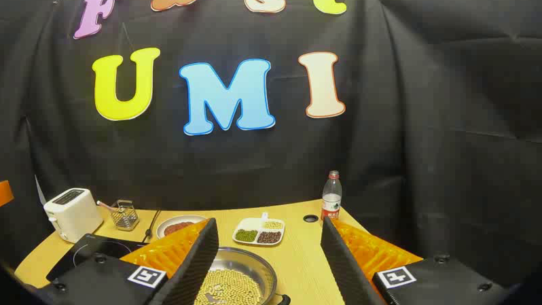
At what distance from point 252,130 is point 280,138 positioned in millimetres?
114

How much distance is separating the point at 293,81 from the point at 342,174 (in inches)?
19.56

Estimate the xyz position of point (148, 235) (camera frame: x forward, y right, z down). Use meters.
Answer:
(0.617, -0.416, 0.335)

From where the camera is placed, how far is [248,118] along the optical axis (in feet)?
2.66

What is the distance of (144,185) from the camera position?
80.1 centimetres

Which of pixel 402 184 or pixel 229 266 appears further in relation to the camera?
pixel 402 184

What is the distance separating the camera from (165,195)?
2.708 ft

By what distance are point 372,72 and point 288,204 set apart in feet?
2.43

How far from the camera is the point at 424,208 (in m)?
0.73

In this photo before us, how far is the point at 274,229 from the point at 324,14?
1.00 m

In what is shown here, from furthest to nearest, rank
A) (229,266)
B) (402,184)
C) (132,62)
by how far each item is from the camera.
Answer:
(402,184) > (132,62) > (229,266)

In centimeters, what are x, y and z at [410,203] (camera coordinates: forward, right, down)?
(80.4, 61.3, 27.4)

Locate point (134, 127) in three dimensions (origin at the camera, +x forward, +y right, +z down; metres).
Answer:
(0.745, -0.545, -0.100)

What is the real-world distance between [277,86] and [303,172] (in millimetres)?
407

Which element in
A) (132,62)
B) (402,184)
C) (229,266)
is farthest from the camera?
(402,184)

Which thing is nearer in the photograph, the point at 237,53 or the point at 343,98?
the point at 237,53

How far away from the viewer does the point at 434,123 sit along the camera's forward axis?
67.3 cm

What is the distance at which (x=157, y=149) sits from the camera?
2.564 feet

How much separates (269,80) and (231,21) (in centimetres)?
32.6

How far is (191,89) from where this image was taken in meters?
0.75

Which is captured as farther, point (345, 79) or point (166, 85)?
point (345, 79)

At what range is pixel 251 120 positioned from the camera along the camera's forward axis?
2.672ft

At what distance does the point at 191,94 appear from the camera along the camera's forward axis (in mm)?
755
